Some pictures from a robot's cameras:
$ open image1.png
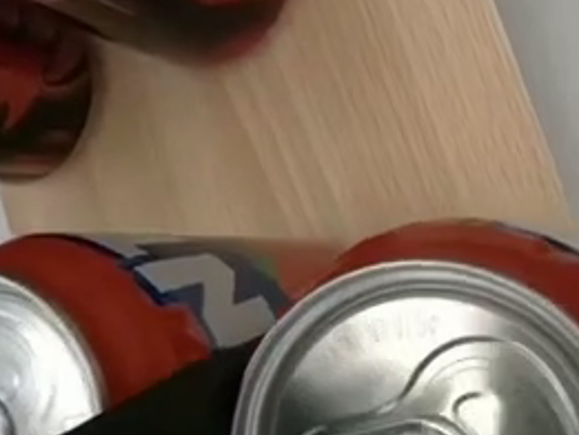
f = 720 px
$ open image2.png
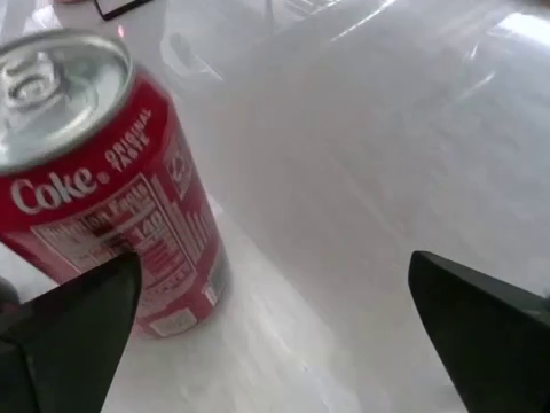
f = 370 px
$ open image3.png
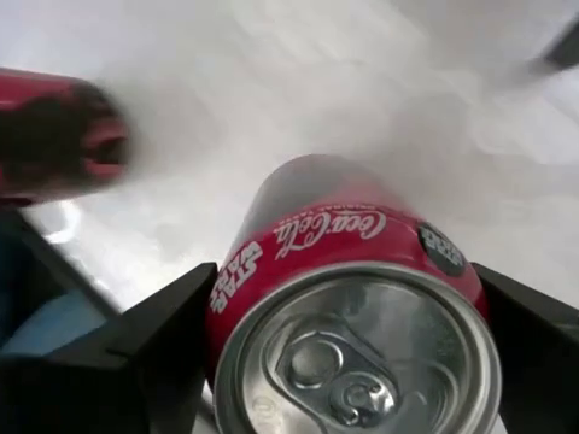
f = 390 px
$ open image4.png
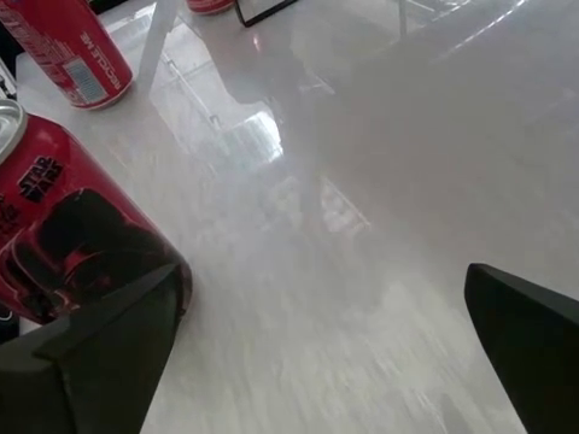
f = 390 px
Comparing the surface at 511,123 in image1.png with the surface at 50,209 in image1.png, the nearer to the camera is the surface at 511,123 in image1.png.
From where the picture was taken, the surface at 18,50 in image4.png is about 512 millimetres away.
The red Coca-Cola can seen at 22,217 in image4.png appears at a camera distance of 123 millimetres.
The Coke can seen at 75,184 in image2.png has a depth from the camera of 86 millimetres.
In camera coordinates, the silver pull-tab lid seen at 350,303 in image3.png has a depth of 71 millimetres.
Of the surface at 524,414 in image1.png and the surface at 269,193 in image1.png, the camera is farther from the surface at 269,193 in image1.png.
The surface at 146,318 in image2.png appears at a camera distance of 143 millimetres.
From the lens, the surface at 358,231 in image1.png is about 220 millimetres away.
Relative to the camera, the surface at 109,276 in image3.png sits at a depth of 265 millimetres.
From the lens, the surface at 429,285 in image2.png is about 102 millimetres away.
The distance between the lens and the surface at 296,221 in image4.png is 229 millimetres.
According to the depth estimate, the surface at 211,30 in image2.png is 314 millimetres from the camera.
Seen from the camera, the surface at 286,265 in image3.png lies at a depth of 71 millimetres.
